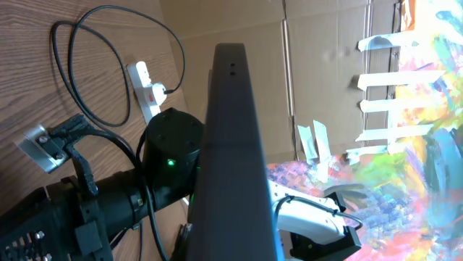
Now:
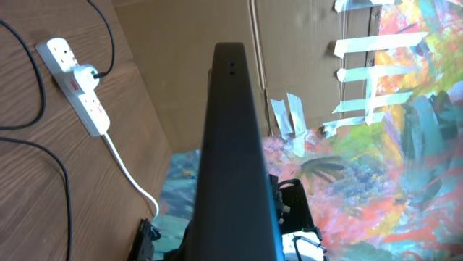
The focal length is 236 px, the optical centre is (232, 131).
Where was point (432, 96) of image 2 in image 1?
[453, 130]
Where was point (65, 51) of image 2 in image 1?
[145, 72]
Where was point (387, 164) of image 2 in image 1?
[411, 196]
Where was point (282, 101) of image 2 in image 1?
[308, 127]
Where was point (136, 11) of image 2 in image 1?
[187, 45]
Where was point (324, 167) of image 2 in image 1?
[347, 194]
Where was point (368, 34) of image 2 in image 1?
[389, 70]
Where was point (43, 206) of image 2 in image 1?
hidden
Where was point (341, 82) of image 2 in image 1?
[364, 112]
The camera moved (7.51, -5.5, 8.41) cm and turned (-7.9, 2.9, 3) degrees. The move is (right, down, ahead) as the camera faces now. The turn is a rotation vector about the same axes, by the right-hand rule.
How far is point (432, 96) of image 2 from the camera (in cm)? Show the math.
Same point in image 1: (453, 130)
Lens distortion: small
Without the rotation = (453, 130) rotated by (7.9, -2.9, -3) degrees = (433, 87)
Shift in y = 87 - 96 = -9 px, too small to triangulate
Estimated depth ~ 97.6 cm
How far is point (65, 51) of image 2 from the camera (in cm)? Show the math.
Same point in image 1: (145, 72)
Lens distortion: small
Without the rotation = (145, 72) rotated by (7.9, -2.9, -3) degrees = (123, 40)
Shift in x = 123 - 65 = 58 px
Pixels from centre = 123 - 232 = -109 px
Depth = (focal length * move right - pixels from centre * move ahead) / shift = (236 * 7.51 - (-109) * 8.41) / 58 = (1772.36 - (-916.69)) / 58 = 2689.05 / 58 = 46.4 cm
